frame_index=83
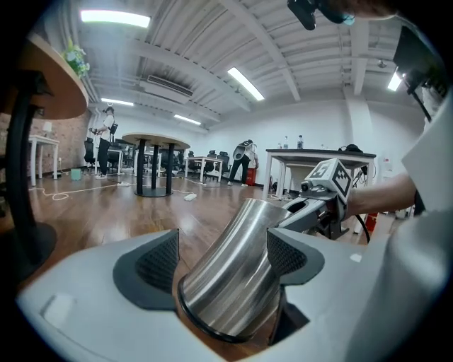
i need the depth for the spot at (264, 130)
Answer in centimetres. 324 centimeters
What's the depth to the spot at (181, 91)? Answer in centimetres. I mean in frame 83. 252 centimeters
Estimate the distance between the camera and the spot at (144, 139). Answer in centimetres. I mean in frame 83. 113 centimeters
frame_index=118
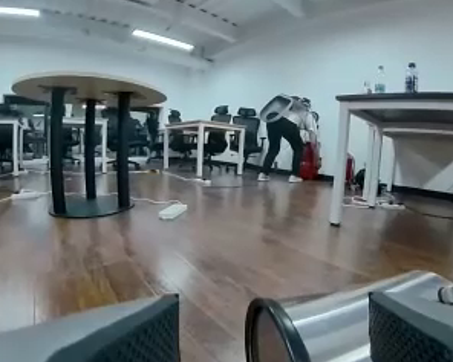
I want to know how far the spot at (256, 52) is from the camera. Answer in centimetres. 413 centimeters
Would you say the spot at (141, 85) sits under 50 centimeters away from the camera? Nope
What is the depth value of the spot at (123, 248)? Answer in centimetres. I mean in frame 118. 93 centimeters
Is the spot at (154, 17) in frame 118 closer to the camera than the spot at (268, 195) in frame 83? Nope
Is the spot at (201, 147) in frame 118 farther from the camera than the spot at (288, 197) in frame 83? Yep
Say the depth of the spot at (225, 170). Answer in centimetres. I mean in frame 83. 418 centimeters
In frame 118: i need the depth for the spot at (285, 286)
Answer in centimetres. 67 centimeters
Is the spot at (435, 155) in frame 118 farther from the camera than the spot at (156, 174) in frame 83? Yep
